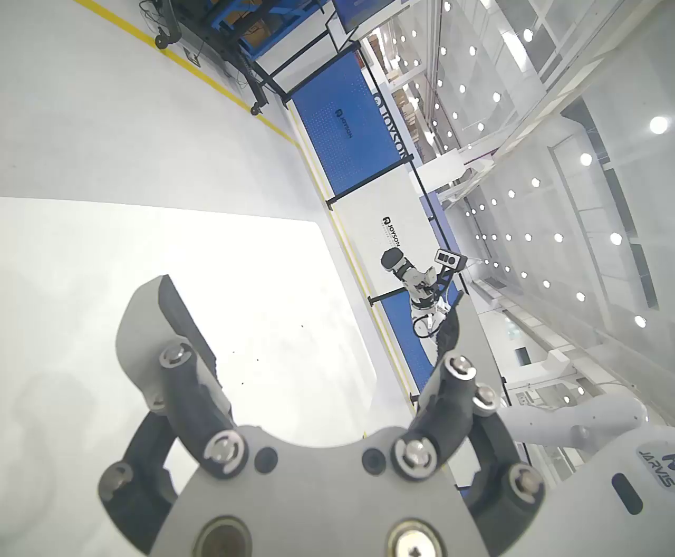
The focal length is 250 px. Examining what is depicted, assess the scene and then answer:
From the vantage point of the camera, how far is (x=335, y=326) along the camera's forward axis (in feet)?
2.350

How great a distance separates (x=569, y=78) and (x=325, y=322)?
545.3cm

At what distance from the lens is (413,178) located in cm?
298.7

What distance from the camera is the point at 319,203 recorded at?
3.047 metres

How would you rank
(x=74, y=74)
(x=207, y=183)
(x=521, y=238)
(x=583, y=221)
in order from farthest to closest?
1. (x=521, y=238)
2. (x=583, y=221)
3. (x=207, y=183)
4. (x=74, y=74)

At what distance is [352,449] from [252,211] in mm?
1785

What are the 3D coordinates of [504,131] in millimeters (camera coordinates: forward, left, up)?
(5076, -3842, 3207)

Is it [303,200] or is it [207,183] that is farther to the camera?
[303,200]

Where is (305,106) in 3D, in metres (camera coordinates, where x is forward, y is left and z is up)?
(3.273, 0.226, 2.341)

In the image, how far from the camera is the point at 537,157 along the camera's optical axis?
4.998m

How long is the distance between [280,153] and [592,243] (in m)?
5.883

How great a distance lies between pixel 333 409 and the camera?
21.81 inches

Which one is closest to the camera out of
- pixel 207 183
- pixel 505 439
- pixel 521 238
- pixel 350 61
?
pixel 505 439

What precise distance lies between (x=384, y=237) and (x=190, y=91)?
7.875 feet

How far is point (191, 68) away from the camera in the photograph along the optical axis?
5.418 feet

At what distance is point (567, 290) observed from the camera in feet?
17.936

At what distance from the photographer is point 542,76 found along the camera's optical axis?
12.624 ft

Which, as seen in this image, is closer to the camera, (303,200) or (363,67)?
(303,200)

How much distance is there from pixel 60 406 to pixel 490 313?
771.3 centimetres

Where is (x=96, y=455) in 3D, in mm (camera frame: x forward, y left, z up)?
(179, 175, -134)

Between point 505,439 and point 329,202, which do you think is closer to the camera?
point 505,439

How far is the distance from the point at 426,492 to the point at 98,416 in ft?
0.833

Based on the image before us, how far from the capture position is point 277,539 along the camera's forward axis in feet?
0.152
